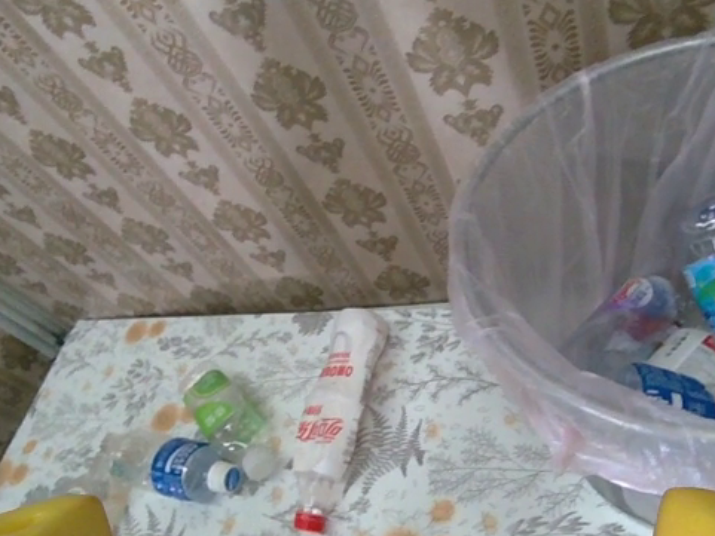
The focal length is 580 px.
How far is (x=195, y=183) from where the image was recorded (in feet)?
1.995

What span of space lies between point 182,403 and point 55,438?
0.211m

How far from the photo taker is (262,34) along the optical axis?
1.474 ft

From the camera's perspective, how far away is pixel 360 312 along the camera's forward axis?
639 mm

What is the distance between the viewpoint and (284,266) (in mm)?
703

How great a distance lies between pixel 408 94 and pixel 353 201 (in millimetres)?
144

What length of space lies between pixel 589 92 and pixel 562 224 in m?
0.091

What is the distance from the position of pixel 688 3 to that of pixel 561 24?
0.077 m

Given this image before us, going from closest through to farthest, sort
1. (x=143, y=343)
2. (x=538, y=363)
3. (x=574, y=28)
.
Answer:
(x=538, y=363) → (x=574, y=28) → (x=143, y=343)

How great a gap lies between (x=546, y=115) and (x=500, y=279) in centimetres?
12.4

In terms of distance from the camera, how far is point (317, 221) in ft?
2.036

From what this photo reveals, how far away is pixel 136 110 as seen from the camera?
54.1 centimetres

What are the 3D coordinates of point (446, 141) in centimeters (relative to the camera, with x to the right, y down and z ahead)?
(7.6, -10.7, 49.6)

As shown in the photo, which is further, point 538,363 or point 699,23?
point 699,23

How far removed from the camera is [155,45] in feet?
1.568

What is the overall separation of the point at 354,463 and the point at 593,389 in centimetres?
38.5

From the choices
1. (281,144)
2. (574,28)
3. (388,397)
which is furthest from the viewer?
(388,397)

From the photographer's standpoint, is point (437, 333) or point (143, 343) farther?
point (143, 343)

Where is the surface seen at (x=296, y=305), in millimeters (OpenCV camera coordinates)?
(-80, 50, 770)

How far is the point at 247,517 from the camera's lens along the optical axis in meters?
0.604

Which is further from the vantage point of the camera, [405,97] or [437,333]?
[437,333]

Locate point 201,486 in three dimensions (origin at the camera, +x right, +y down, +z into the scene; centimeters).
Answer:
(-16.5, 23.2, 60.6)

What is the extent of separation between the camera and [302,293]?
2.436 ft
